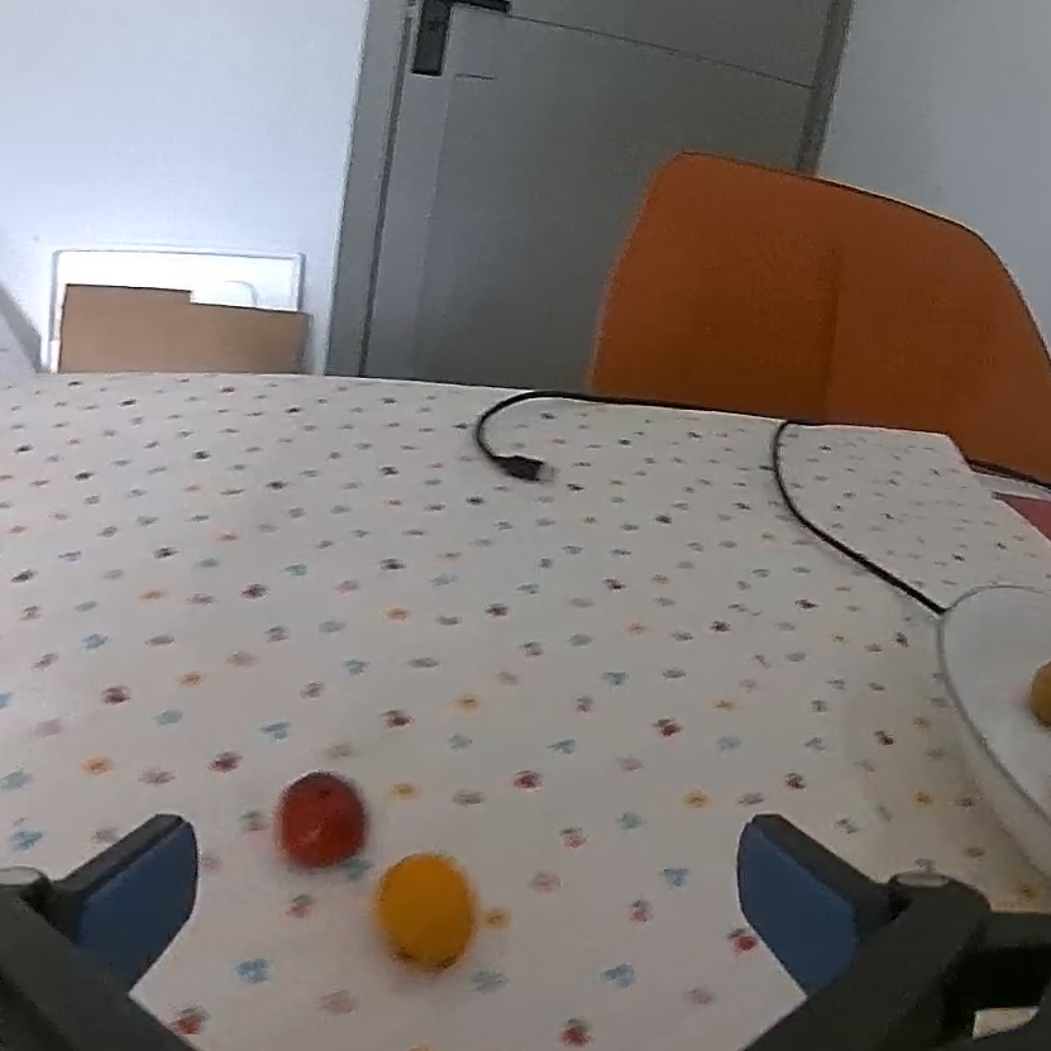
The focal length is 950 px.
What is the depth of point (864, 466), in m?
0.539
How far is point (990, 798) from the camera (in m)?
0.270
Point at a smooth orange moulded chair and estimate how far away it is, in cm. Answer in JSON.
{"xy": [831, 318], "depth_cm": 77.3}
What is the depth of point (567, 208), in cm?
161.2
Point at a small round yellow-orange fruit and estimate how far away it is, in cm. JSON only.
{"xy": [426, 906], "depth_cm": 21.3}
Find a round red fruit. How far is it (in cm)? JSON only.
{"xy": [325, 820], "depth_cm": 23.4}
